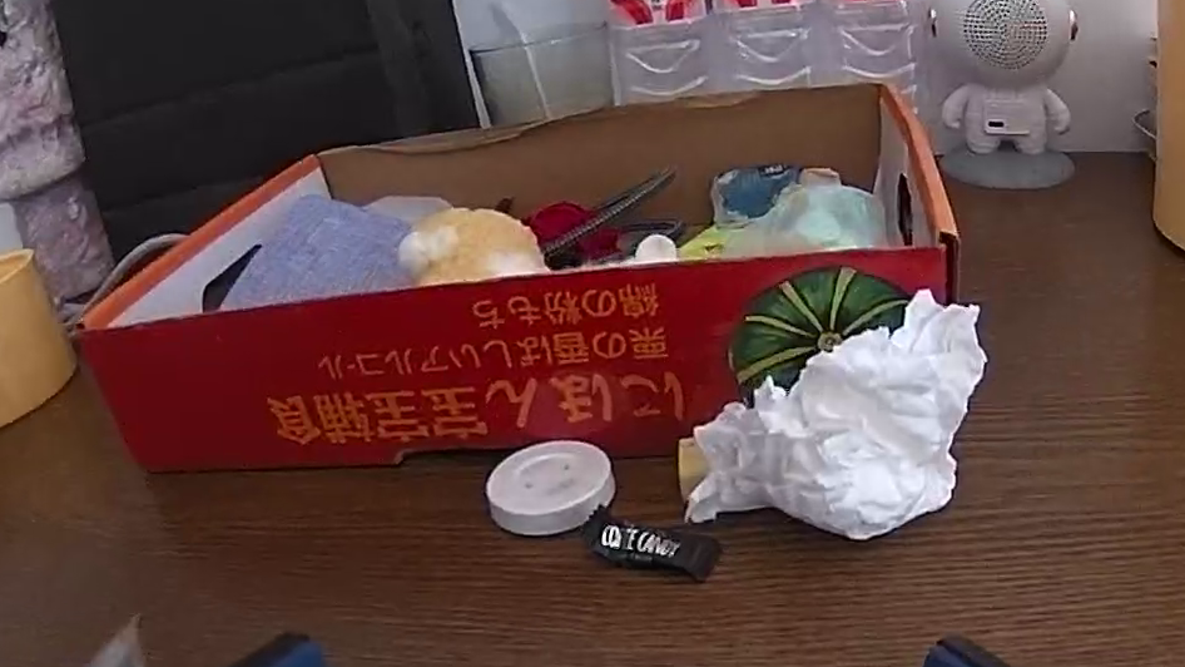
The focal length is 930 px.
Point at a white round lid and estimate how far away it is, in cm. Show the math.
Position in the image: (544, 490)
Edges: (487, 500), (612, 475)
Size in pixels = sqrt((612 - 487)^2 + (500 - 475)^2) = 127 px
Physical size ≈ 4.0 cm
Distance = focal length * physical size / size in pixels = 930 * 4.0 / 127 = 29.3 cm
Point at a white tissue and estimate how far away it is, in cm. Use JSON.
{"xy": [849, 450], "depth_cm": 24.1}
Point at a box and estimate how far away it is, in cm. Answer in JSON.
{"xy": [606, 354], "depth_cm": 29.3}
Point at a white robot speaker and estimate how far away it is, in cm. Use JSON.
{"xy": [1002, 20], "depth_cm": 44.7}
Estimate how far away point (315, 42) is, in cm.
48.3
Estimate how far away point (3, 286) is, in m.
0.42
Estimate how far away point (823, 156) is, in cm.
46.5
